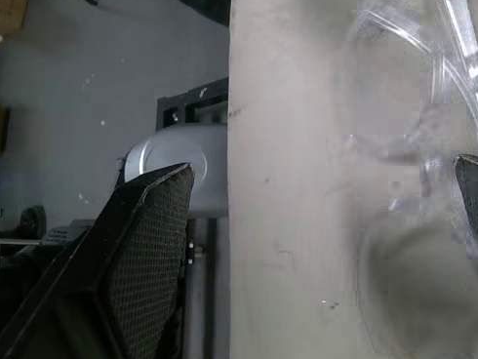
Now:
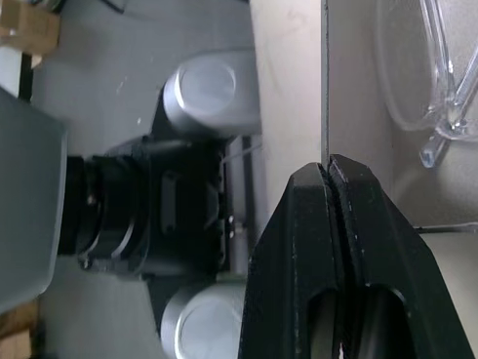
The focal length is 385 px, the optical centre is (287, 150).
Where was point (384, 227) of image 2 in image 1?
on the gripper
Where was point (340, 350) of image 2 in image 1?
on the gripper
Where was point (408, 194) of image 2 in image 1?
out of view
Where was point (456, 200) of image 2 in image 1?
out of view
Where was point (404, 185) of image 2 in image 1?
out of view
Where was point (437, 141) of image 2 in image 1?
out of view
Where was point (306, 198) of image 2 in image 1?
on the gripper
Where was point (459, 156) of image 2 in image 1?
out of view
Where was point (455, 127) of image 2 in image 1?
out of view
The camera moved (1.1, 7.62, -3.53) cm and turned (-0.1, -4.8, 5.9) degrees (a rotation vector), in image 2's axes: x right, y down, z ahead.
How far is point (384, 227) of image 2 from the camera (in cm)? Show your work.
Match in image 1: it moves with the camera, so can't triangulate
Depth ≈ 6.5 cm
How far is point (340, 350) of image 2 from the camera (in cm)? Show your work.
Match in image 1: it moves with the camera, so can't triangulate
Depth ≈ 6.3 cm
